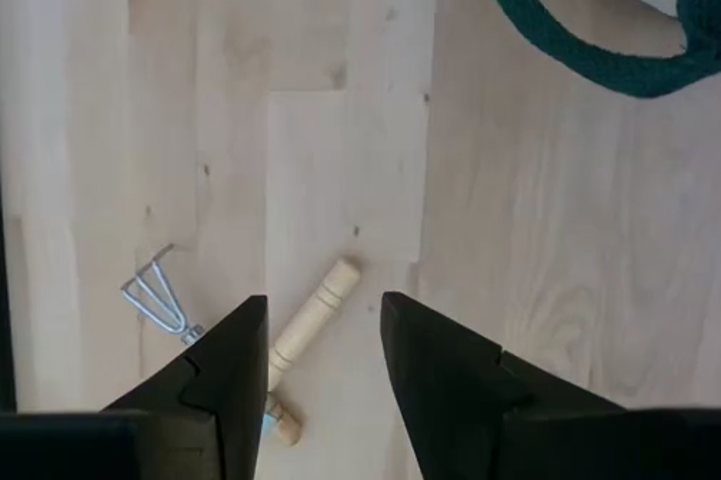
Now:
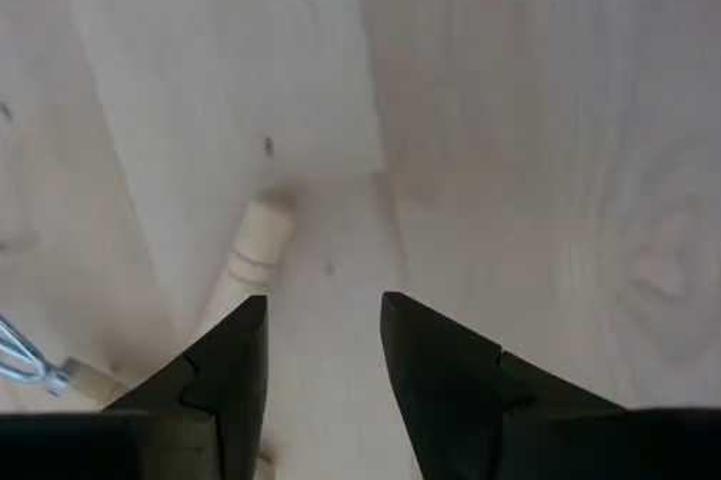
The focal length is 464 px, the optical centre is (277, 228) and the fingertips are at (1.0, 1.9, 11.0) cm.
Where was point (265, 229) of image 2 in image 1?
[343, 277]
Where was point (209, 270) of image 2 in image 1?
[304, 292]
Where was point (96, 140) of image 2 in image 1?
[256, 200]
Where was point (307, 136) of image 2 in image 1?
[379, 231]
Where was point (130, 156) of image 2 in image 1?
[274, 214]
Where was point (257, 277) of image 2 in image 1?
[334, 304]
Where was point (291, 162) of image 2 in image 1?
[366, 242]
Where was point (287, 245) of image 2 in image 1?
[353, 289]
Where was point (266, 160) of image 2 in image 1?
[353, 238]
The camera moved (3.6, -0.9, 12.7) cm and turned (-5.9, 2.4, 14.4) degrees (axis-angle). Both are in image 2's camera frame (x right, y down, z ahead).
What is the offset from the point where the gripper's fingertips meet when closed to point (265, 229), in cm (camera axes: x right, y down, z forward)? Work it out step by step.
In image 1: (343, 277)
Lens distortion: small
Corrected for the turn = (343, 277) rotated by (5.9, -2.4, -14.4) degrees = (327, 214)
Disparity in x = 327 − 265 = 62 px
Pixels from centre = 327 − 277 = 50 px
Depth = (focal length × move right − pixels from centre × move ahead) ÷ disparity = (464 × 3.6 − 50 × 12.7) ÷ 62 = (1670.4 − 635) ÷ 62 = 1035.4 ÷ 62 = 16.7 cm
Right of the camera = (x − centre x) × depth ÷ focal length = (265 − 277) × 16.7 ÷ 464 = -0.4 cm
Down from the camera = (y − centre y) × depth ÷ focal length = (229 − 228) × 16.7 ÷ 464 = 0.0 cm
From the fingertips = (right, down, depth) − fingertips = (-0.4, 0.0, 16.7) − (1.0, 1.9, 11.0) = (-1.4, -1.9, 5.7) cm
Between the fingers? no
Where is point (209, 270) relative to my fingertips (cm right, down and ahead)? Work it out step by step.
In image 1: (304, 292)
Lens distortion: small
Corrected for the turn = (304, 292) rotated by (5.9, -2.4, -14.4) degrees = (294, 238)
Disparity in x = 294 − 209 = 85 px
Pixels from centre = 294 − 277 = 17 px
Depth = (focal length × move right − pixels from centre × move ahead) ÷ disparity = (464 × 3.6 − 17 × 12.7) ÷ 85 = (1670.4 − 215.9) ÷ 85 = 1454.5 ÷ 85 = 17.1 cm
Right of the camera = (x − centre x) × depth ÷ focal length = (209 − 277) × 17.1 ÷ 464 = -2.5 cm
Down from the camera = (y − centre y) × depth ÷ focal length = (270 − 228) × 17.1 ÷ 464 = 1.5 cm
From the fingertips = (right, down, depth) − fingertips = (-2.5, 1.5, 17.1) − (1.0, 1.9, 11.0) = (-3.5, -0.4, 6.1) cm
Between the fingers? no
